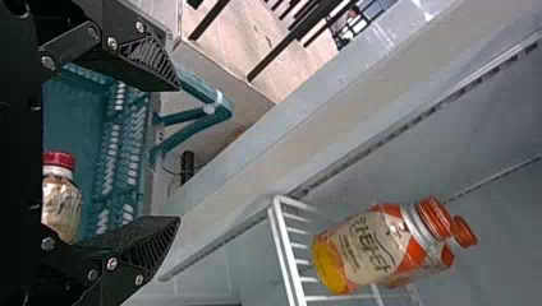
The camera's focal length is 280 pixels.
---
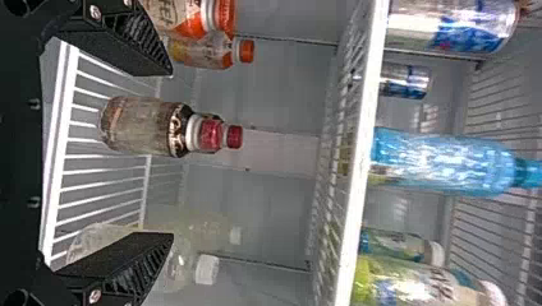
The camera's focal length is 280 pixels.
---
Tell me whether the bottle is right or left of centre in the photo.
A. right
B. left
B
